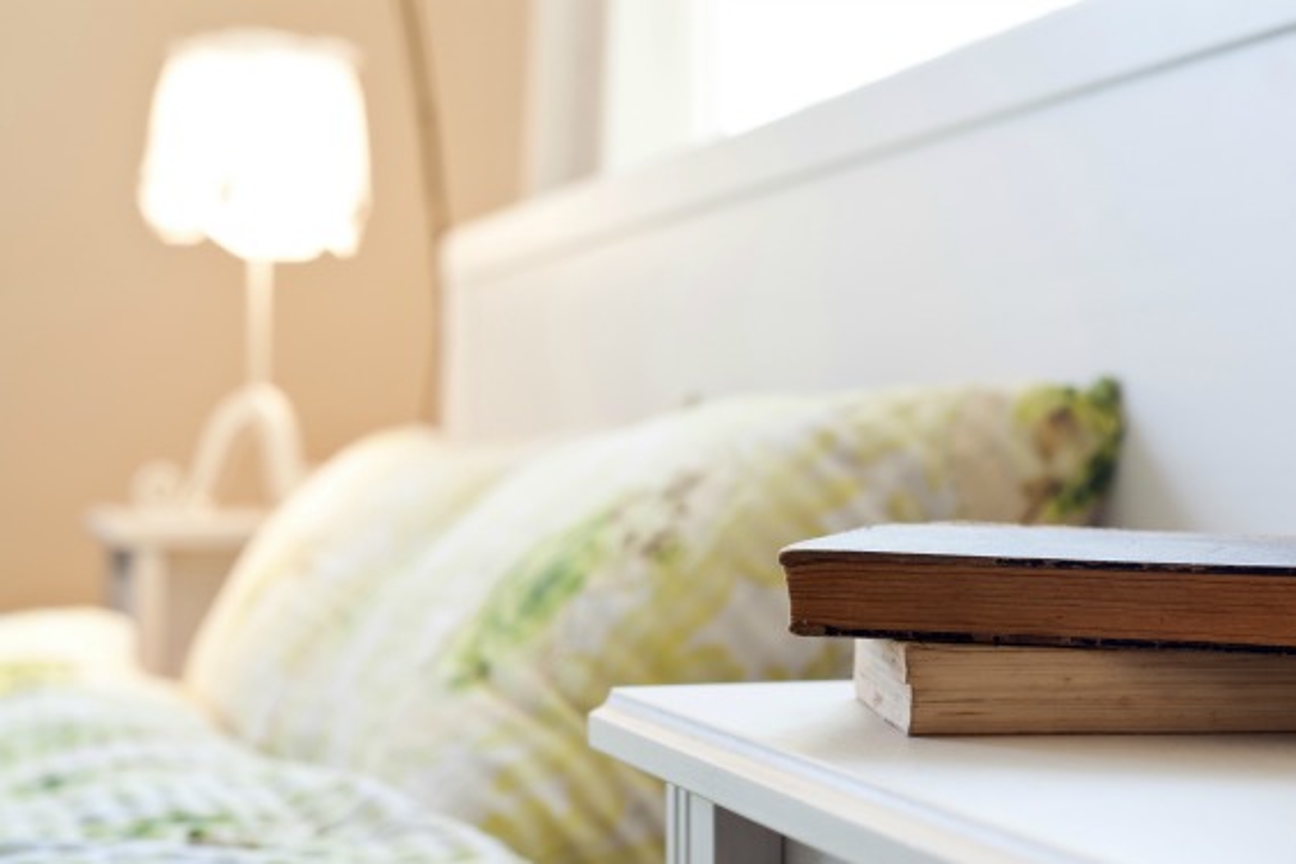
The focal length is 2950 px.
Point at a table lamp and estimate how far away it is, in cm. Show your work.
Pixel: (256, 205)
Edges: (205, 504), (270, 31)
Size in the image = √((270 − 205)² + (504 − 31)²) = 477 px
Physical size ≈ 45.4 cm
Depth = focal length × physical size / size in the image = 2950 × 45.4 / 477 = 280.8 cm
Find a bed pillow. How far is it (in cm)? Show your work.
Pixel: (628, 603)
Edges: (283, 754), (1104, 382)
Size in the image = √((1104 − 283)² + (754 − 382)²) = 901 px
Physical size ≈ 54.5 cm
Depth = focal length × physical size / size in the image = 2950 × 54.5 / 901 = 178.4 cm
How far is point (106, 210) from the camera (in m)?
3.311
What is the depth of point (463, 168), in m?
3.472
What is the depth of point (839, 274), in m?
2.094
